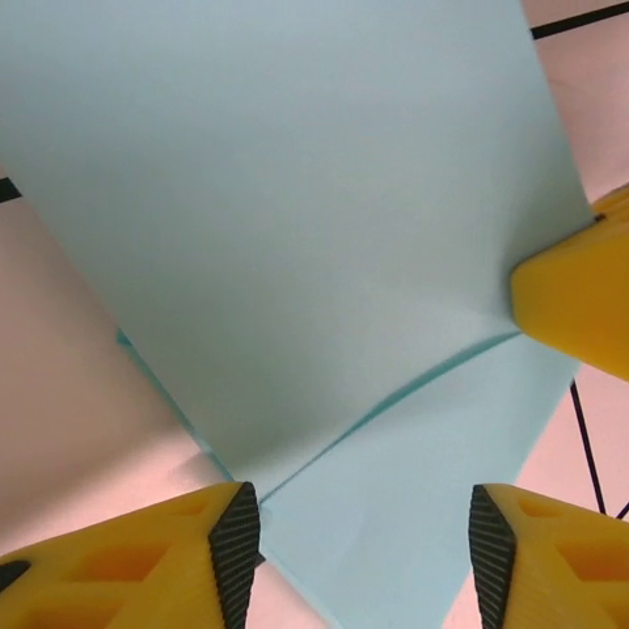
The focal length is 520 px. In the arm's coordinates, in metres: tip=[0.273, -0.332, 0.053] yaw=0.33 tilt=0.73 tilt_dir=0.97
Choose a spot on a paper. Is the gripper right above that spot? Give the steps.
Paper: at (307, 197)
Going straight down, the gripper lands at: (292, 464)
Offset right in the image ~ -0.004 m
Offset up in the image ~ 0.056 m
Image right, in the arm's axes = (cos(yaw), sin(yaw)) = (cos(0.33), sin(0.33)) = (0.946, 0.324)
Image up, in the arm's axes = (-sin(yaw), cos(yaw)) = (-0.324, 0.946)
Move = offset right * image right + offset up * image up = -0.004 * (0.946, 0.324) + 0.056 * (-0.324, 0.946) = (-0.022, 0.052) m
Goal = tip + move = (0.273, -0.332) + (-0.022, 0.052) = (0.251, -0.280) m
Length of the move = sqrt((-0.022)**2 + 0.052**2) = 0.056 m
Lined up (within 0.02 m)? 0.056 >= 0.02, so no
